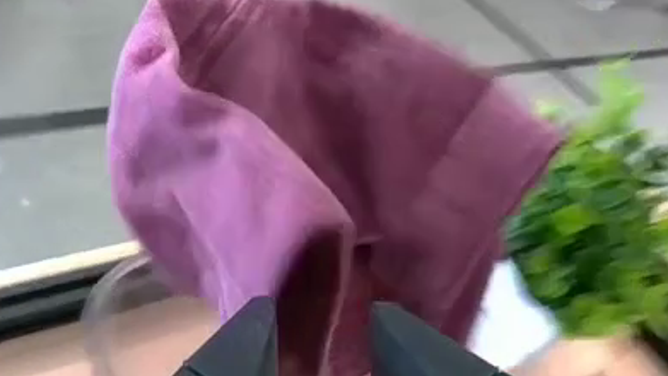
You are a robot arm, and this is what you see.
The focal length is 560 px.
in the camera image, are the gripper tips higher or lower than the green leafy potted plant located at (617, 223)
In the camera image, the gripper tips appear lower than the green leafy potted plant located at (617, 223).
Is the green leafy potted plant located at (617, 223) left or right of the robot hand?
Relative to the gripper, the green leafy potted plant located at (617, 223) is on the right.
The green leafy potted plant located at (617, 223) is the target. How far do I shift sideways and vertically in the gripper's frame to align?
Aligning the claw with the green leafy potted plant located at (617, 223) in the gripper frame takes 0.144 m right and 0.028 m down.
